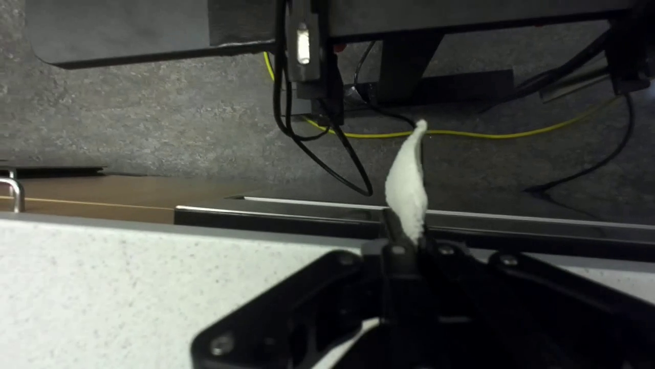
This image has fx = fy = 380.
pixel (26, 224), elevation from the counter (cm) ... 0.0
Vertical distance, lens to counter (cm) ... 20.6
